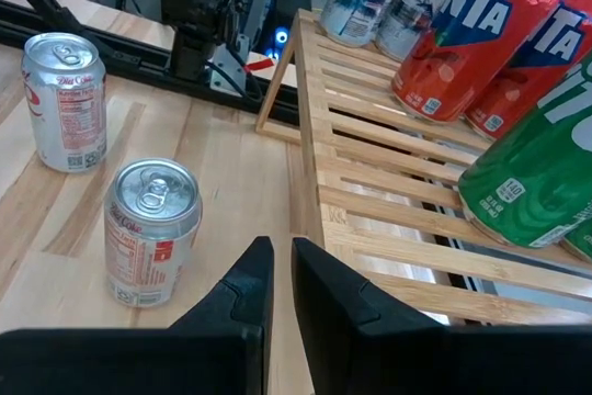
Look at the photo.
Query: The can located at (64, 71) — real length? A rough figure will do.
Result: about 13 centimetres
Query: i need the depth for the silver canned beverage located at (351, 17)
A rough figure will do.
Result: about 33 centimetres
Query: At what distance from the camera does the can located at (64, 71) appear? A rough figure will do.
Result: about 28 centimetres
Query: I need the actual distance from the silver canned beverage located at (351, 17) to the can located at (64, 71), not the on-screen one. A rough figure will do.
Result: about 26 centimetres
